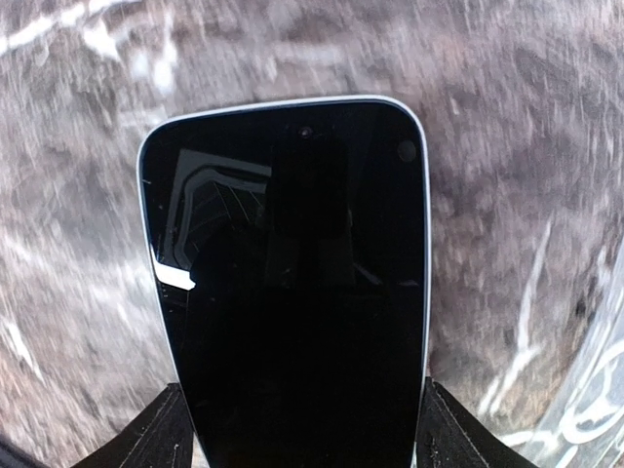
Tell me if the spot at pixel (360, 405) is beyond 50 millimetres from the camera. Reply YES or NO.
YES
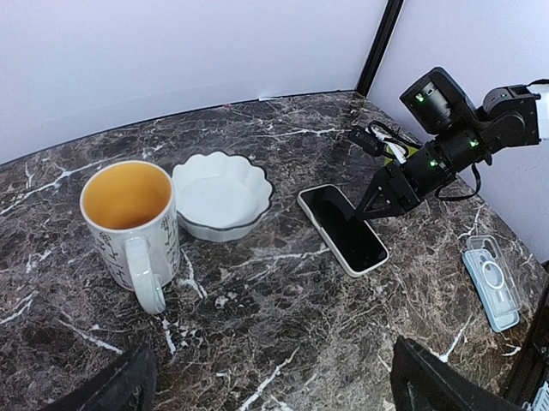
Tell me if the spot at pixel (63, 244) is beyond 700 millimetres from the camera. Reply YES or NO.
NO
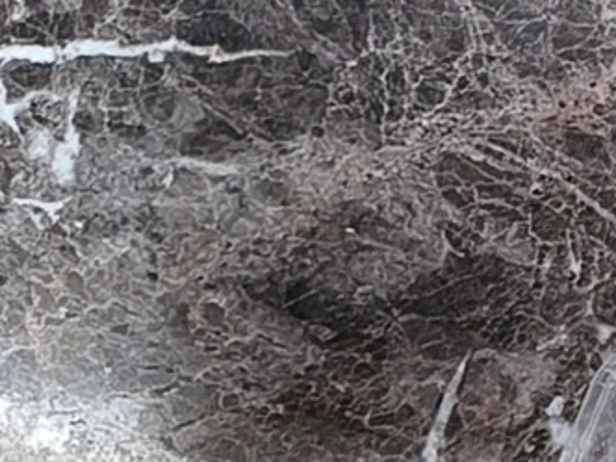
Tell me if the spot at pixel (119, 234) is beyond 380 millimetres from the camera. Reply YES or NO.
NO
